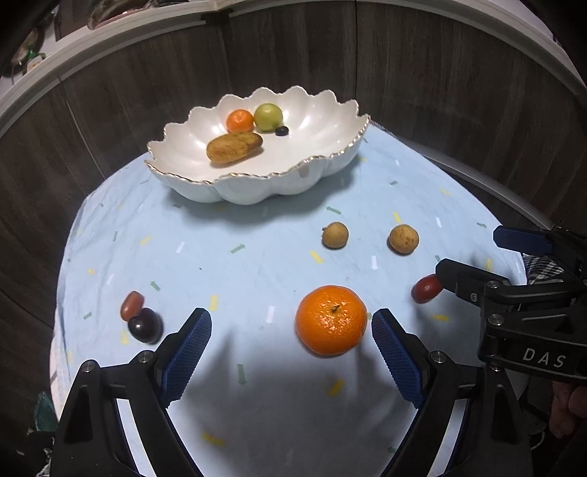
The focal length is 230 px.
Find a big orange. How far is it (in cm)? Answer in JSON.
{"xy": [331, 319], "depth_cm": 12.7}
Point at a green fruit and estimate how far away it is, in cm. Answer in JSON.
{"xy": [268, 116], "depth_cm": 30.8}
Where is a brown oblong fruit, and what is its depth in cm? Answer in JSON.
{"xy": [234, 146], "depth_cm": 26.2}
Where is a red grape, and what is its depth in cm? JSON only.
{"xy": [131, 304], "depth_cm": 16.3}
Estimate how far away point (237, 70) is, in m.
0.49
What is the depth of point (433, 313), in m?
0.15
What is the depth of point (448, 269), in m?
0.11
